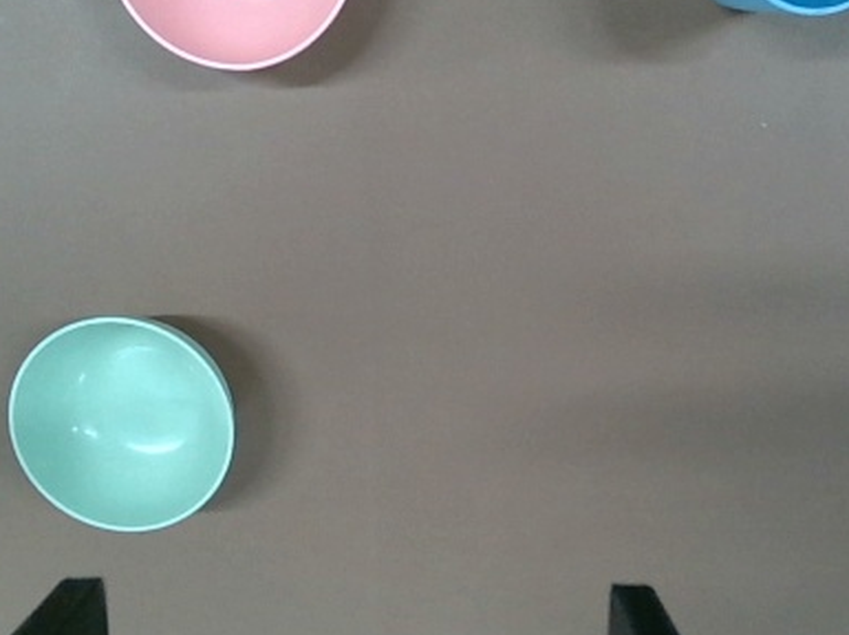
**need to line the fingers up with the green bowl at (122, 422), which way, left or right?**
left

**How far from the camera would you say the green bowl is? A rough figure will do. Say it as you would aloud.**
fifty-six centimetres

